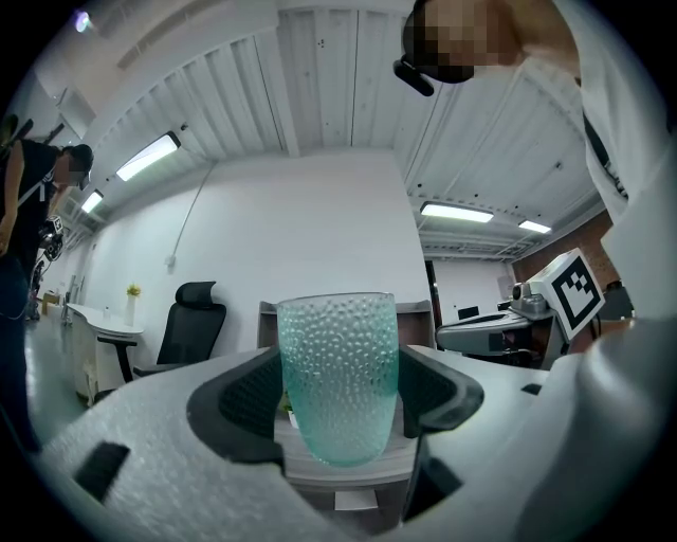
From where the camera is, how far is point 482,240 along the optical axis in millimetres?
2779

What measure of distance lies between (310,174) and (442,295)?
3.742m

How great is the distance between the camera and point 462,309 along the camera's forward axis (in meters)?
3.065

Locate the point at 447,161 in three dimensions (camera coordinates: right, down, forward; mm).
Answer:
(1274, -1276, 1447)

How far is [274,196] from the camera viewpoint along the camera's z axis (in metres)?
1.150

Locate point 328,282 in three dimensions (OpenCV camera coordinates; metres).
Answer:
(-0.064, 0.071, 0.933)

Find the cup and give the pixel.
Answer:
(340, 376)

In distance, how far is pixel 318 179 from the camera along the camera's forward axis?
121.2 centimetres

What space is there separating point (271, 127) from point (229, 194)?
76.6 centimetres

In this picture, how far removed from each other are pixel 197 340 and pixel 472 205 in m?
3.593

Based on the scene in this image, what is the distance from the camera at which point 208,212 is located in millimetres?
1110

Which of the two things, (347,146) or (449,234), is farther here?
(449,234)

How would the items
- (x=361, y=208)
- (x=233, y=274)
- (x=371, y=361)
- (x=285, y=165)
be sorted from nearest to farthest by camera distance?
(x=371, y=361)
(x=233, y=274)
(x=361, y=208)
(x=285, y=165)

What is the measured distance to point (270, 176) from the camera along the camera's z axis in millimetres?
1232

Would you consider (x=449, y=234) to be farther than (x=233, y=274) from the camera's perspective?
Yes

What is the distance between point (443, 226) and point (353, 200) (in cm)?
235.5

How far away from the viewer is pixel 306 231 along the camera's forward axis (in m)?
1.044

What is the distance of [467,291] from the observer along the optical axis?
11.215 ft
